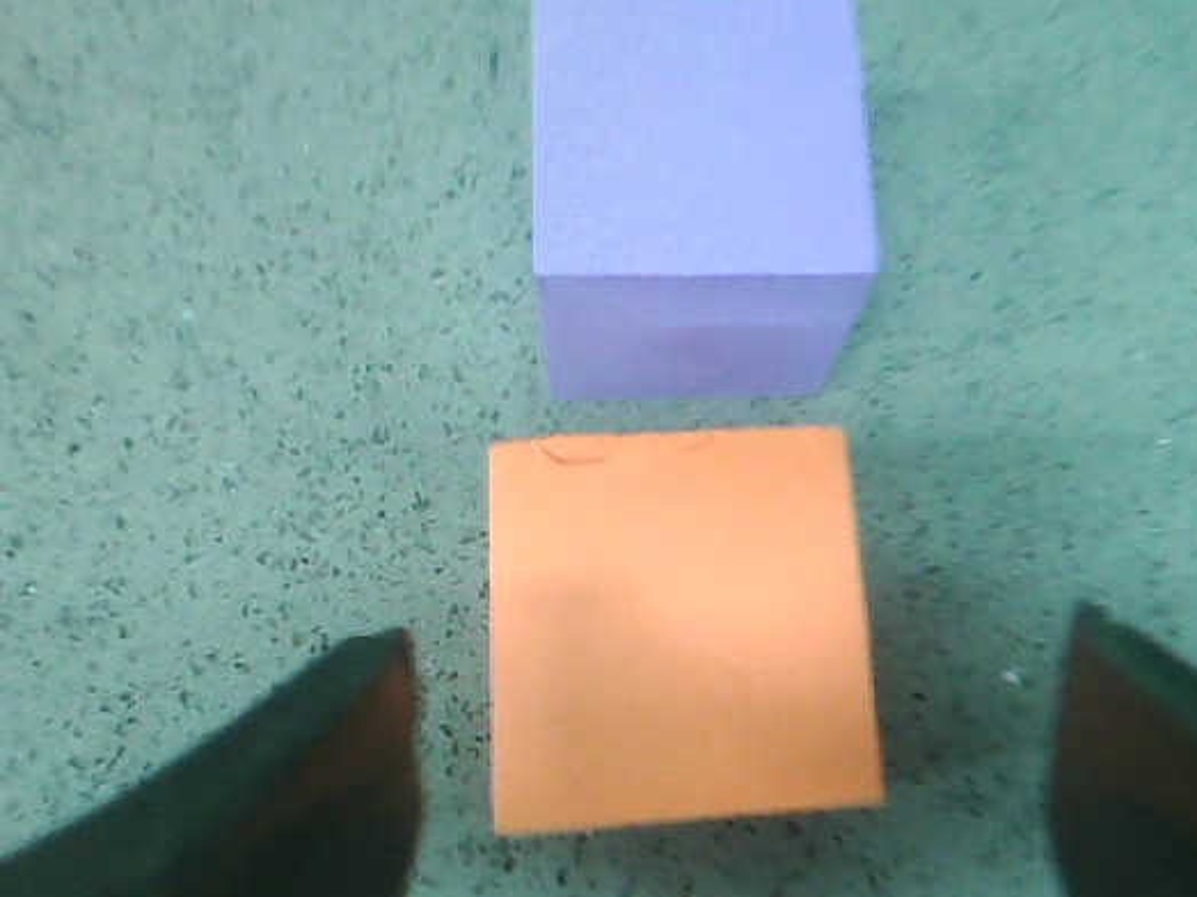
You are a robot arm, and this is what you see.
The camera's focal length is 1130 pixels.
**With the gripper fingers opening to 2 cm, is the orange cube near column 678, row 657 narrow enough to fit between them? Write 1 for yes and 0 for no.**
0

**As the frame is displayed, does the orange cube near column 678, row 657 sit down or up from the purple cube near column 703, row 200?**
down

